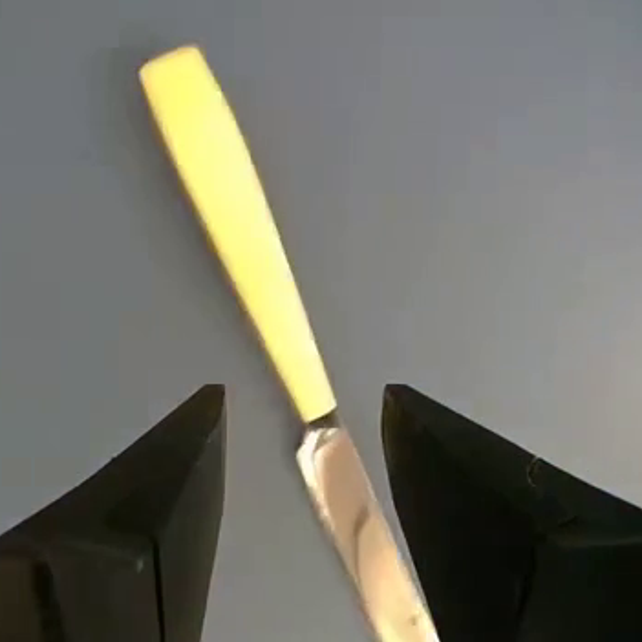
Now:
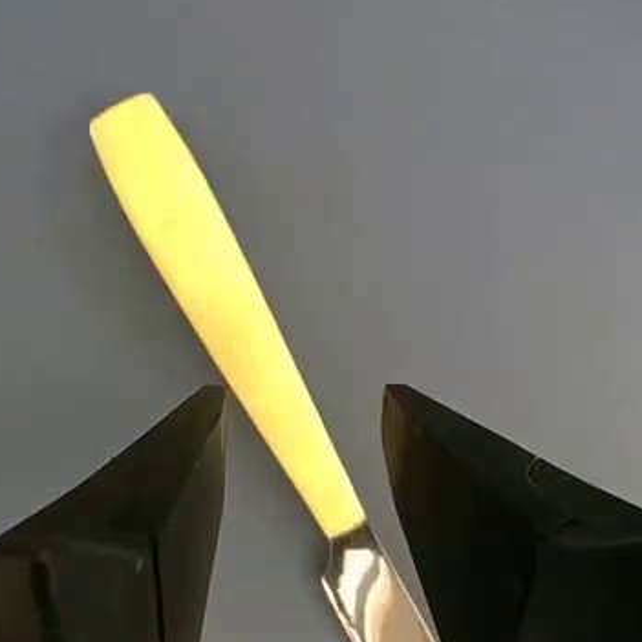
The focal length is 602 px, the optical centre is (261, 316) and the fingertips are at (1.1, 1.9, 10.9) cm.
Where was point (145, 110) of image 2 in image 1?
[191, 65]
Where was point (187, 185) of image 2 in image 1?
[231, 154]
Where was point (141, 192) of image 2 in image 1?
[190, 156]
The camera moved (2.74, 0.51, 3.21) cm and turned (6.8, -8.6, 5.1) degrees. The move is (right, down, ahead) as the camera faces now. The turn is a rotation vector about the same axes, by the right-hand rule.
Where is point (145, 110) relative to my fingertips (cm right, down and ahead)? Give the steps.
Match in image 1: (191, 65)
Lens distortion: small
With the camera's turn undone = (191, 65) rotated by (-6.8, 8.6, -5.1) degrees = (265, 150)
Disparity in x = 265 - 145 = 120 px
Pixels from centre = 265 - 261 = 4 px
Depth = (focal length * move right - pixels from centre * move ahead) / disparity = (602 * 2.74 - 4 * 3.21) / 120 = (1649.48 - 12.84) / 120 = 1636.64 / 120 = 13.6 cm
Right of the camera = (x - centre x) * depth / focal length = (145 - 261) * 13.6 / 602 = -2.6 cm
Down from the camera = (y - centre y) * depth / focal length = (110 - 316) * 13.6 / 602 = -4.7 cm
Offset = (right, down, depth) - fingertips = (-2.6, -4.7, 13.6) - (1.1, 1.9, 10.9) = (-3.7, -6.6, 2.7) cm
Would the fingertips close on that exact spot? no
